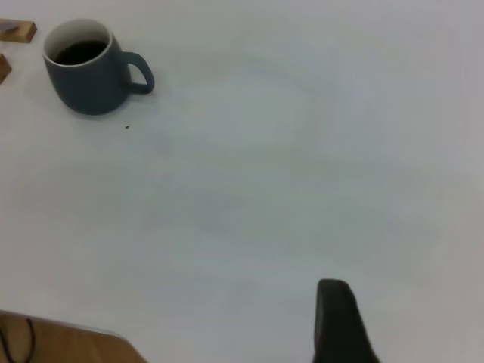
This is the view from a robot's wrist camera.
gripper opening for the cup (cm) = 9.5
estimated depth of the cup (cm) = 53.8
